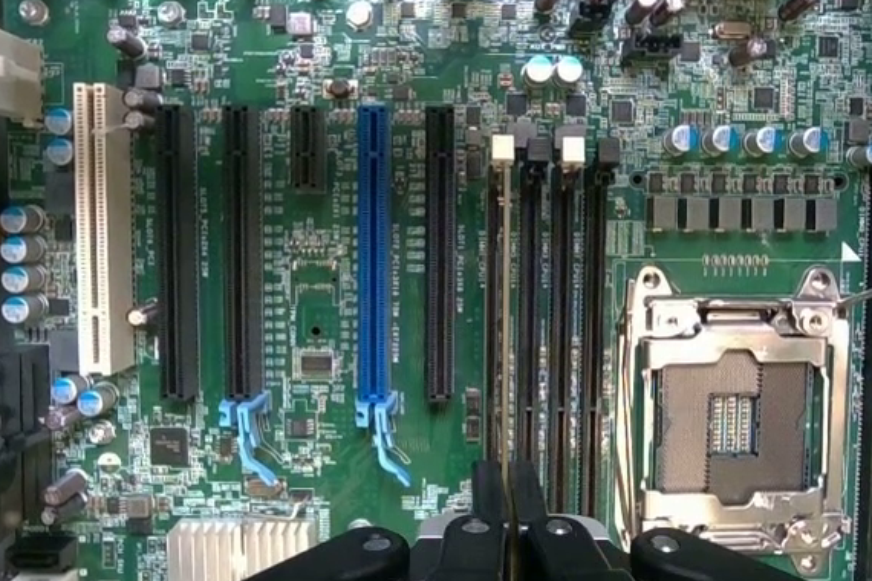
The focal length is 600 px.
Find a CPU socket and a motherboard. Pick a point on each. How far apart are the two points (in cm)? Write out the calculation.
CPU socket: pixel (733, 383), depth: about 19.7 cm
Motherboard: pixel (374, 234), depth: about 18.7 cm
Difference across the image: about 12.6 cm
Depth difference = 19.7 - 18.7 = 1.0 cm
Straight-line distance = sqrt(difference across the image^2 + depth difference^2) = sqrt(12.6^2 + 1.0^2) = 12.6 cm
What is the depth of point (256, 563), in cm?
19.2
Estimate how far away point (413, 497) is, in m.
0.198
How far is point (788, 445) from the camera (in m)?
0.198
